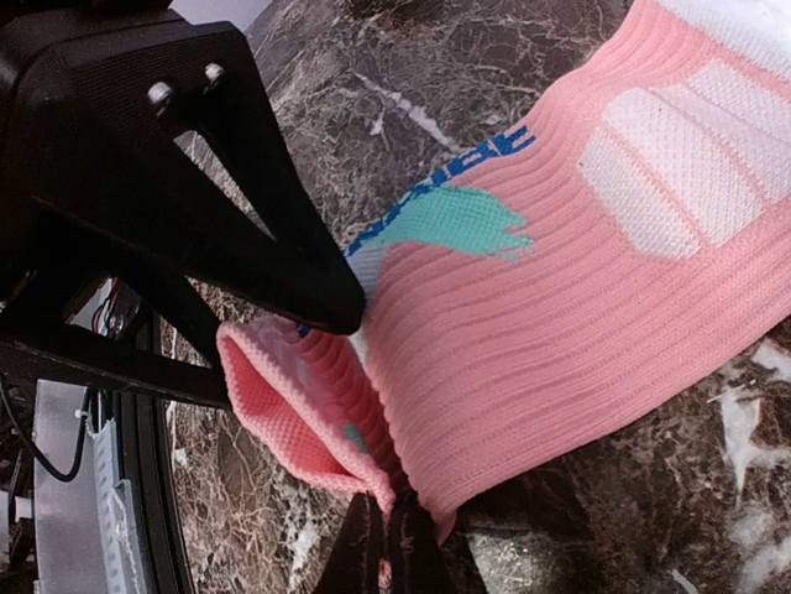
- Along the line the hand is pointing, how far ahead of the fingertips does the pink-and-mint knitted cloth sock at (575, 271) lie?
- Approximately 1.7 cm.
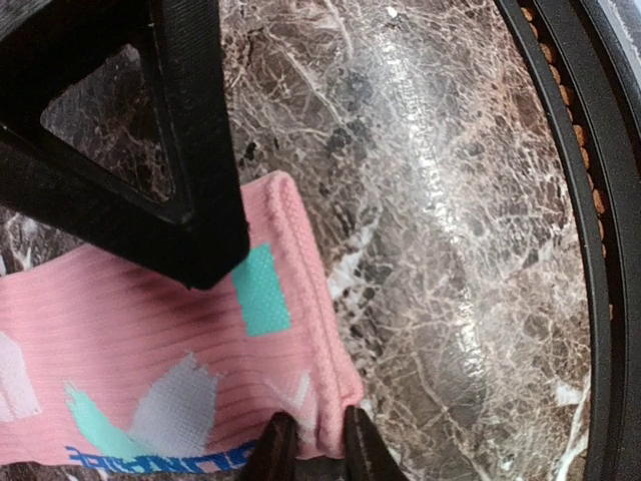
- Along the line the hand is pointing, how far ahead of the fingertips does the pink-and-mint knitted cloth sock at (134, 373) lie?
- Approximately 0.5 cm.
